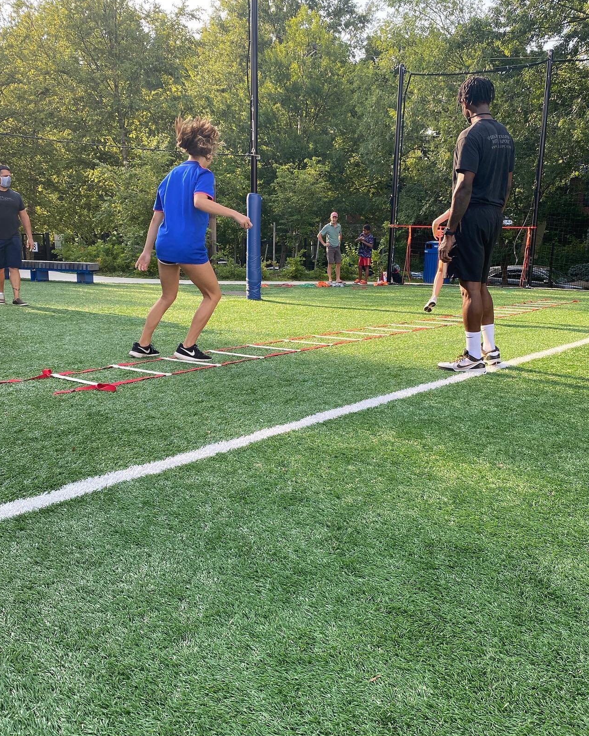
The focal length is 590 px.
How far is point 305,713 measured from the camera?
129 centimetres

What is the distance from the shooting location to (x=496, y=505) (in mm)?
2399

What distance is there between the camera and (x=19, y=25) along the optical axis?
29800 mm

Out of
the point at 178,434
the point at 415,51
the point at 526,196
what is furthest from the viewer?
the point at 415,51

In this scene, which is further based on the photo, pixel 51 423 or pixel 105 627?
pixel 51 423

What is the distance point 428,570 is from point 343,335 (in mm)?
5372

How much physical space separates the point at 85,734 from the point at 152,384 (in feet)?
10.8

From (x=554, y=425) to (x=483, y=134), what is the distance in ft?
8.32

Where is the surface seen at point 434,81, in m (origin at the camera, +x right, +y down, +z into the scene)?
(6.54, -13.40, 27.88)

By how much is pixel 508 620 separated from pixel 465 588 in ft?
0.57

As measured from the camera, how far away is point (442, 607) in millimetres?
1688

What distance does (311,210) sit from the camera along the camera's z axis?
2810 centimetres

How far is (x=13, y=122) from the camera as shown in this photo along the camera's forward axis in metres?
29.0

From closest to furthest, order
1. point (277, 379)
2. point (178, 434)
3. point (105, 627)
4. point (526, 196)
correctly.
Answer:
point (105, 627)
point (178, 434)
point (277, 379)
point (526, 196)

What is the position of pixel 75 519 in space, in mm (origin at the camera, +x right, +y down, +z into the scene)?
(-830, 574, 2227)

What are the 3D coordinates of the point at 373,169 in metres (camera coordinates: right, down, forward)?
(4.22, -10.62, 31.85)

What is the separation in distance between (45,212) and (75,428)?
32196mm

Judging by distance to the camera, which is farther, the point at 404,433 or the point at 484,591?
the point at 404,433

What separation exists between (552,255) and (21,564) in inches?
908

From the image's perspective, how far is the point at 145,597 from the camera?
1722mm

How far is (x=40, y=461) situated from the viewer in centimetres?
281

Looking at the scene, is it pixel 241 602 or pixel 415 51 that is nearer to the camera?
pixel 241 602

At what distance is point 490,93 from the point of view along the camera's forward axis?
4.87 metres
